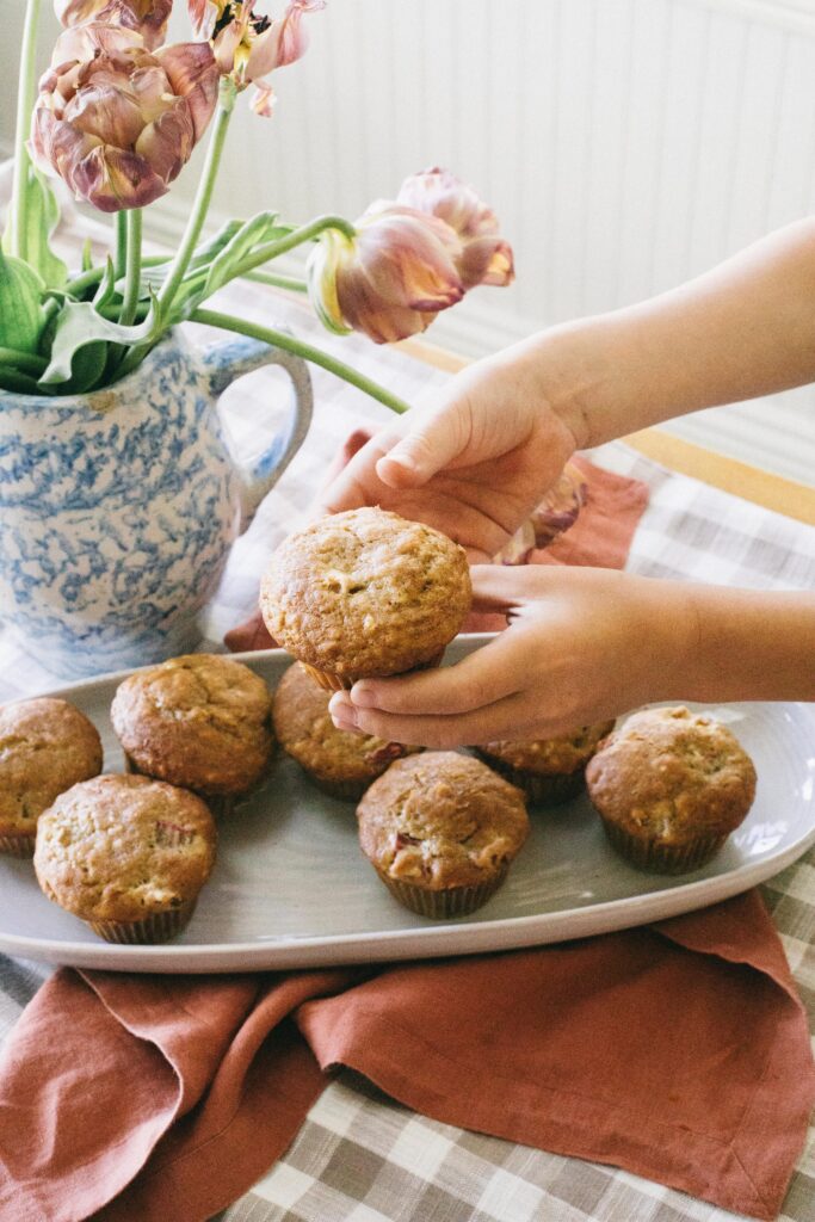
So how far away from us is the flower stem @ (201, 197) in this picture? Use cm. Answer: 71.1 centimetres
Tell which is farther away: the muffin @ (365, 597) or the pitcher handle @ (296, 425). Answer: The pitcher handle
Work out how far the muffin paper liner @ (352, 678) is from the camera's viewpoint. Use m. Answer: 0.702 metres
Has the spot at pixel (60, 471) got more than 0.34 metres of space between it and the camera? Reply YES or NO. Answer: YES
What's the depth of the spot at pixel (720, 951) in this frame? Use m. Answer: 0.743 metres
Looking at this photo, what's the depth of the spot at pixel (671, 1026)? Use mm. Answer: 729 millimetres
